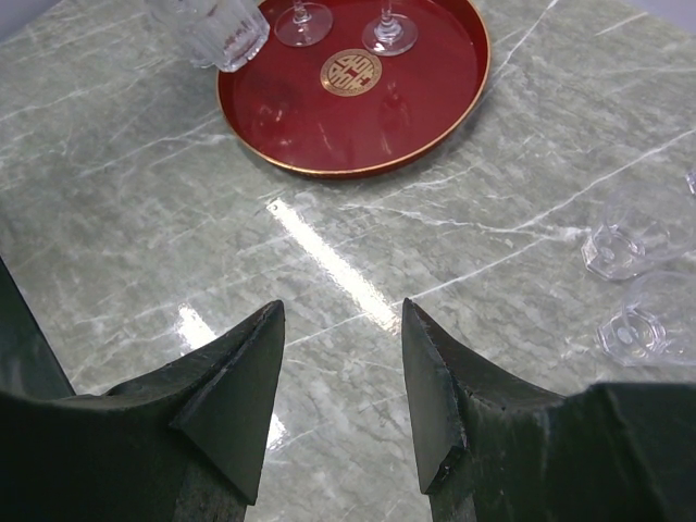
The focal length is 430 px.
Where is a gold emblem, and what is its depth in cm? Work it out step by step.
Location: (351, 71)
Endpoints: (321, 72), (381, 72)
Size in pixels = 381 - 321 = 60 px
Physical size: about 6.9 cm
Depth = focal length * physical size / size in pixels = 430 * 6.9 / 60 = 49.5 cm
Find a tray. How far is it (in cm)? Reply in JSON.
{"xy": [318, 124], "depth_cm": 46.5}
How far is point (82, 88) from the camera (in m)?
0.546
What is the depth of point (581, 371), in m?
0.342
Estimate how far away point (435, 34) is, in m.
0.492
